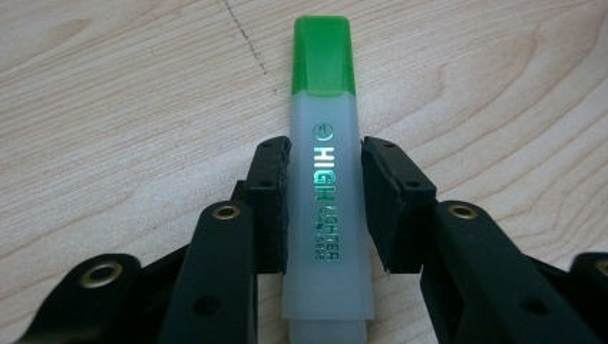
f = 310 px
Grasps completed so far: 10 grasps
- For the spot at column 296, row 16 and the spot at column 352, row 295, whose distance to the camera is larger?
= spot at column 296, row 16
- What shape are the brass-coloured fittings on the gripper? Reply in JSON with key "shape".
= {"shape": "round"}
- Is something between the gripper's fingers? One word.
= Yes
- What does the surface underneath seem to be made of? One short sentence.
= It seems to be made of wood or a wood-look laminate.
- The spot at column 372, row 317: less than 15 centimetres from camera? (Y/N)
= Y.
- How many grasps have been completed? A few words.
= 10 grasps completed
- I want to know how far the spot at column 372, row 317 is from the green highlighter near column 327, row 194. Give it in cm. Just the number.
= 3.4
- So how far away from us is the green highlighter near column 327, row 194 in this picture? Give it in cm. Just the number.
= 8.9
